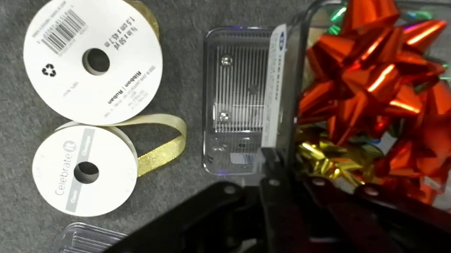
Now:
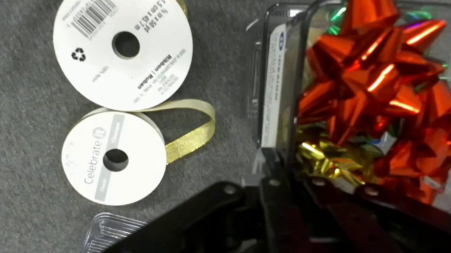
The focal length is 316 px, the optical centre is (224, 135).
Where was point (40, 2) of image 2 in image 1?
[13, 18]
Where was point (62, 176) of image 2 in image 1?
[34, 187]
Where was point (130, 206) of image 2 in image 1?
[102, 216]
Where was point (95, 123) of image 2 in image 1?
[65, 136]
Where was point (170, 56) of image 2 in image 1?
[140, 72]
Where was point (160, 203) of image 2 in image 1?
[132, 214]
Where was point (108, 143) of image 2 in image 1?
[78, 156]
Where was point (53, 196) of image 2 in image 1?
[26, 205]
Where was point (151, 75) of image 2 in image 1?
[121, 91]
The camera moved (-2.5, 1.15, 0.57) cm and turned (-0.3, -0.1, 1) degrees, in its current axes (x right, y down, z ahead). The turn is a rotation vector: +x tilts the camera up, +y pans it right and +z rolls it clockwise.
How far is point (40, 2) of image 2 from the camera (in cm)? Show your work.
Match in image 1: (13, 18)
Lens distortion: small
Corrected for the turn = (13, 18) rotated by (0.3, 0.1, -1) degrees = (11, 20)
Disparity in x = 11 - 40 = -29 px
Pixels from centre = 11 - 224 = -213 px
Depth = (focal length * move right - pixels from centre * move ahead) / disparity = (316 * (-2.5) - (-213) * 0.57) / (-29) = (-790 - (-121.41)) / (-29) = -668.59 / (-29) = 23.1 cm
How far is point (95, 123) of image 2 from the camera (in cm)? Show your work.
Match in image 1: (65, 136)
Lens distortion: small
Corrected for the turn = (65, 136) rotated by (0.3, 0.1, -1) degrees = (66, 137)
Disparity in x = 66 - 95 = -29 px
Pixels from centre = 66 - 224 = -158 px
Depth = (focal length * move right - pixels from centre * move ahead) / disparity = (316 * (-2.5) - (-158) * 0.57) / (-29) = (-790 - (-90.06)) / (-29) = -699.94 / (-29) = 24.1 cm
